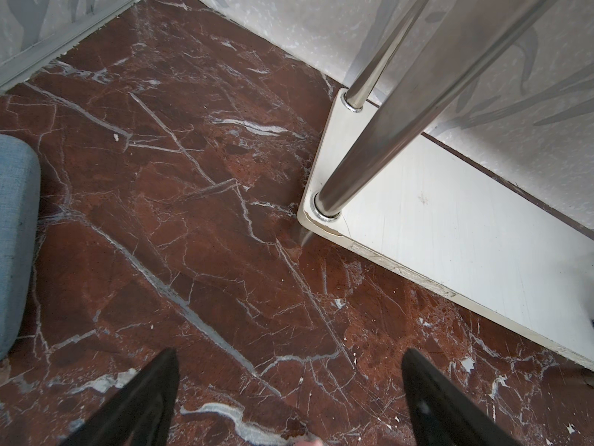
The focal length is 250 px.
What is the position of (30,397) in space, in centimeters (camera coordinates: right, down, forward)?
(-17.2, 10.5, 15.9)

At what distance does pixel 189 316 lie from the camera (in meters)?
0.211

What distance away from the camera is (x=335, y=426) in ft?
0.713

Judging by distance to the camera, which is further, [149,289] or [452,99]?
[149,289]

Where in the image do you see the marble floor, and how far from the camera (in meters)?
(208, 231), 0.247 meters

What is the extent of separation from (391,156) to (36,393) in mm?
269

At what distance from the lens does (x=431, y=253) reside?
10.05 inches

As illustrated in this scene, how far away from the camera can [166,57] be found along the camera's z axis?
0.323m

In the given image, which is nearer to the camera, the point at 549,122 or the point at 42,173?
the point at 42,173

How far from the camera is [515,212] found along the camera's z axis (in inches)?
13.81

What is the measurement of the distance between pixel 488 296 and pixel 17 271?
1.300 ft

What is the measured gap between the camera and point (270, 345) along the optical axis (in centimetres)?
22.5

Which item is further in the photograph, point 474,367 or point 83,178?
point 474,367

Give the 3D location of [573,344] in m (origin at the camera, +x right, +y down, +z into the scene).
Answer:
(0.297, 0.122, 0.275)

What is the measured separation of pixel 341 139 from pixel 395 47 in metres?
0.096

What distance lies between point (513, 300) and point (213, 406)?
0.310 m

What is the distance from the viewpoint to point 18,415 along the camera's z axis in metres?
0.154

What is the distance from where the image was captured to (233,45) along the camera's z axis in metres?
0.384
